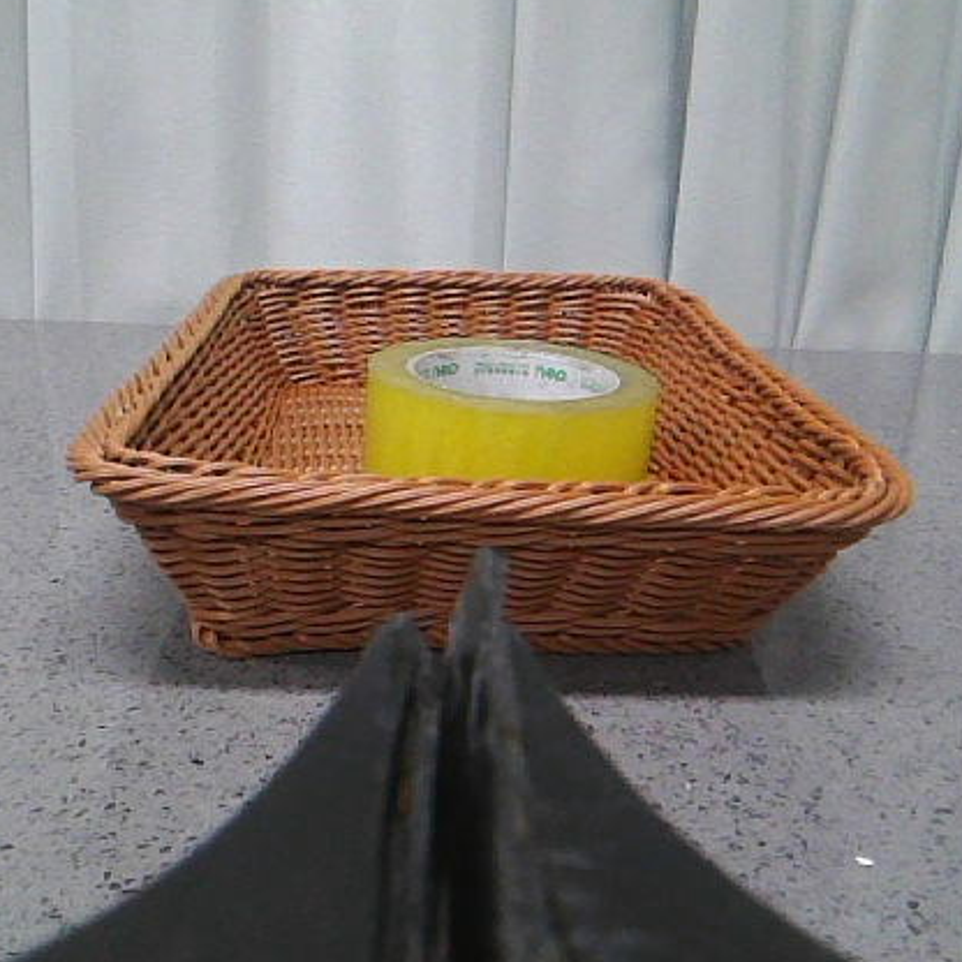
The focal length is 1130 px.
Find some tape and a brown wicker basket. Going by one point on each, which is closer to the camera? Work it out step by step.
Tape: pixel (479, 408), depth: about 38.4 cm
Brown wicker basket: pixel (657, 567), depth: about 31.9 cm
Depths: 31.9 < 38.4
Closer: brown wicker basket
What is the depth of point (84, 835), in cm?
26.5
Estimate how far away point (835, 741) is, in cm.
31.7
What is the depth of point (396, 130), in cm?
74.8
